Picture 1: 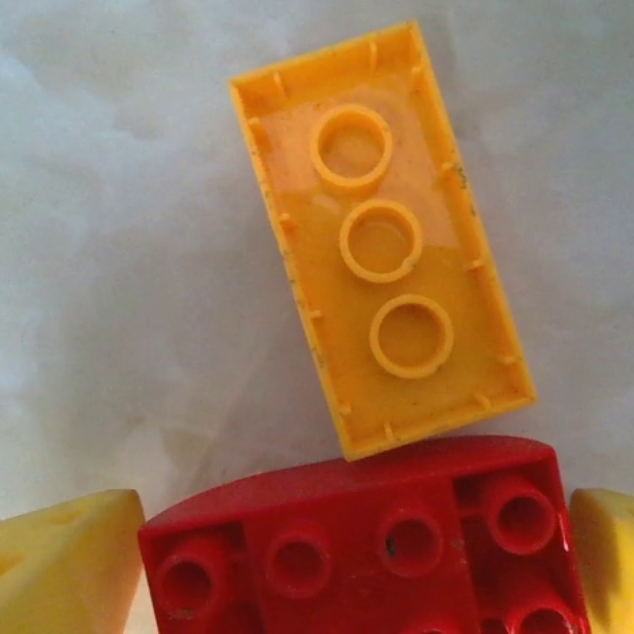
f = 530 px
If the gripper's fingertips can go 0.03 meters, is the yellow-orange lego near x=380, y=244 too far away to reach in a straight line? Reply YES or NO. YES
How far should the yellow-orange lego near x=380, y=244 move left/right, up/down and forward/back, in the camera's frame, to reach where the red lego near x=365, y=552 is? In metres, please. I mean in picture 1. left 0.003 meters; down 0.045 meters; back 0.014 meters
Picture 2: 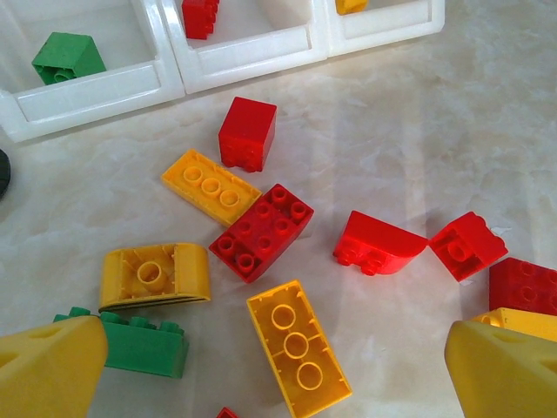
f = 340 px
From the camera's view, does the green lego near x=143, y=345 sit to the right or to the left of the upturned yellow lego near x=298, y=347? left
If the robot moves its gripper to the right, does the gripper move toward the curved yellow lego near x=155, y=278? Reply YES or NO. NO
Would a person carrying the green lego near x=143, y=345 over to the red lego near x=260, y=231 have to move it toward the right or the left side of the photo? right
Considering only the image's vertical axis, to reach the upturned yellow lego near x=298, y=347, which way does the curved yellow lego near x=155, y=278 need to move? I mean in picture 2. down
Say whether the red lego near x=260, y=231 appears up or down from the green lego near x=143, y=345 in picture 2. up
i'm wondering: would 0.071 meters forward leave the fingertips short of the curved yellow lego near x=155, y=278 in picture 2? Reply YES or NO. YES
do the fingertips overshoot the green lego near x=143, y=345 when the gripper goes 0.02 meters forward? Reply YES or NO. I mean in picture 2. NO
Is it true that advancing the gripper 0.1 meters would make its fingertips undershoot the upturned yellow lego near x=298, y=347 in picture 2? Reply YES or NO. NO
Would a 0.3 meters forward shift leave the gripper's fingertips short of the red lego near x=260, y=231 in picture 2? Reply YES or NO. NO
